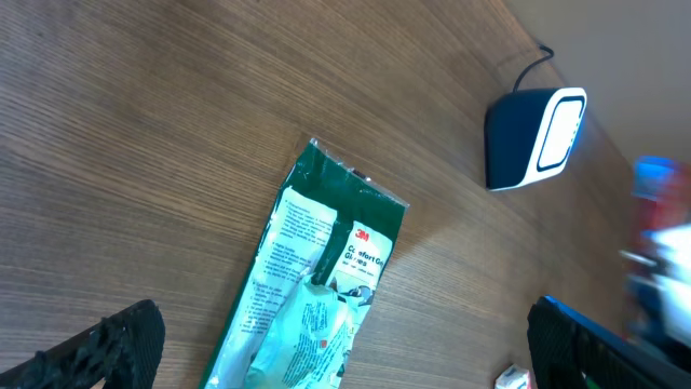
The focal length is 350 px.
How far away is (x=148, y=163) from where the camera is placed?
23.4 centimetres

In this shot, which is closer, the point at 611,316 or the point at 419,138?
the point at 419,138

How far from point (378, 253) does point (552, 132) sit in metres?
0.236

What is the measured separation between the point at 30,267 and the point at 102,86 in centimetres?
11.6

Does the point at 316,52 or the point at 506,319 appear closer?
the point at 316,52

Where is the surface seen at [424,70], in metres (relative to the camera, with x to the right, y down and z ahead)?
(0.084, -0.133, 0.373)

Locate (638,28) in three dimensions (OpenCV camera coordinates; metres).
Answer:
(0.364, -0.208, 0.432)

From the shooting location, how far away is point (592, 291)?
0.653 metres

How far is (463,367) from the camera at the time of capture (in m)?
0.446

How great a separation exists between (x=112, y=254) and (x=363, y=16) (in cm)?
28.2

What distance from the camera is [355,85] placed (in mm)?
324

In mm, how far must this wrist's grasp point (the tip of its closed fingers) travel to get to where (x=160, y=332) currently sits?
49

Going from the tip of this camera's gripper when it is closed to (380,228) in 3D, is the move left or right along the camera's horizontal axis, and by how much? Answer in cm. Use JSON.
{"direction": "right", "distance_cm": 3.4}

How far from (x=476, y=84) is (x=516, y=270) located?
0.883 feet

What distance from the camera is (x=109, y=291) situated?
0.226 meters

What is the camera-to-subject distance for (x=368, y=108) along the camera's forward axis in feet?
1.095

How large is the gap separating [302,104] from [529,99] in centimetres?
25.1

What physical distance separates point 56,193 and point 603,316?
0.872 meters

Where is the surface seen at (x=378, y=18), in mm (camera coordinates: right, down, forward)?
(31, -169, 334)

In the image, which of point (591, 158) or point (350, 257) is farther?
point (591, 158)

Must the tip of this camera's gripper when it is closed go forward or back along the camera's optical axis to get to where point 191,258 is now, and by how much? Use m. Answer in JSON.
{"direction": "forward", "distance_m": 0.158}

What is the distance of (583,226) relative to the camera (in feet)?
2.018

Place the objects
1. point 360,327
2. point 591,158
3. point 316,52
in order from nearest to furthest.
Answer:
point 316,52 < point 360,327 < point 591,158

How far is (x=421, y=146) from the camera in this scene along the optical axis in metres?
0.377

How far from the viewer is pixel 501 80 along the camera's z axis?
0.451 metres

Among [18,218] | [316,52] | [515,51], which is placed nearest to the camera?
[18,218]

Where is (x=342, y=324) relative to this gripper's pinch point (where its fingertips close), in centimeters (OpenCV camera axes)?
(-0.2, 6.9, 18.4)
